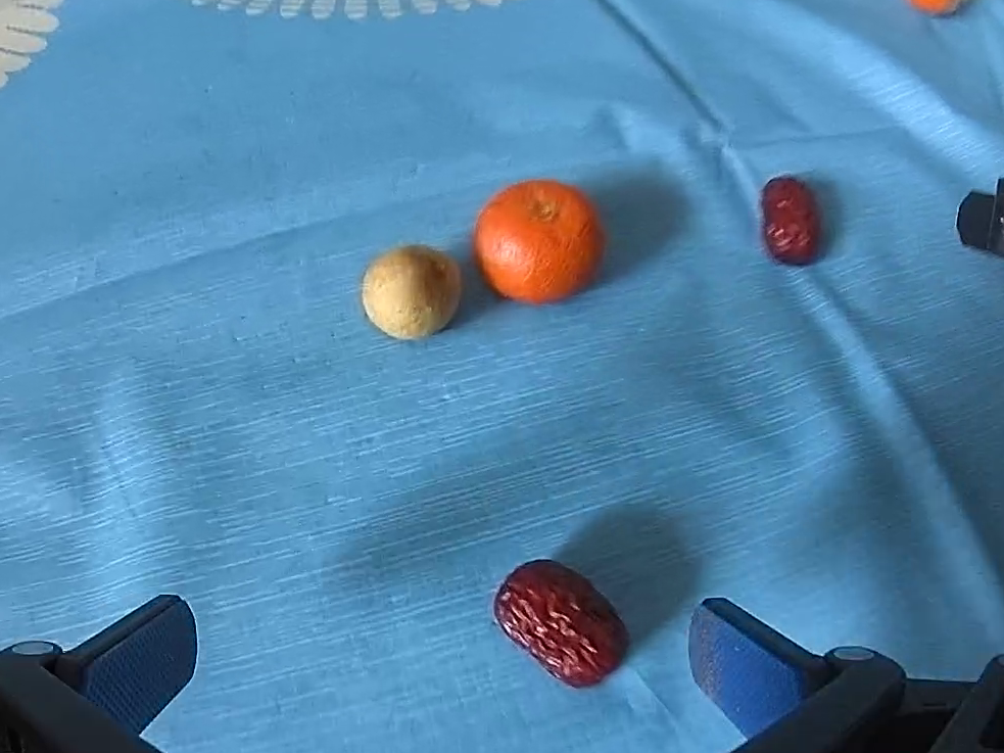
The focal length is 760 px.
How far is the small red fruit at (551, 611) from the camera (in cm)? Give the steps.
Physical span ≈ 3.1 cm
Opposite edges: (509, 575), (616, 667)
Span in the image = sqrt((616 - 509)^2 + (667 - 575)^2) = 141 px
Distance from the camera = focal length * physical span / span in the image = 760 * 3.1 / 141 = 16.7 cm
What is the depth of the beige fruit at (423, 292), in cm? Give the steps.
Physical span ≈ 2.6 cm
Opposite edges: (362, 292), (461, 292)
Span in the image = 461 - 362 = 99 px
Distance from the camera = focal length * physical span / span in the image = 760 * 2.6 / 99 = 20.0 cm
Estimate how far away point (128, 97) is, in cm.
26.1
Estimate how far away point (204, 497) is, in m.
0.18
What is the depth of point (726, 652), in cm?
12.0
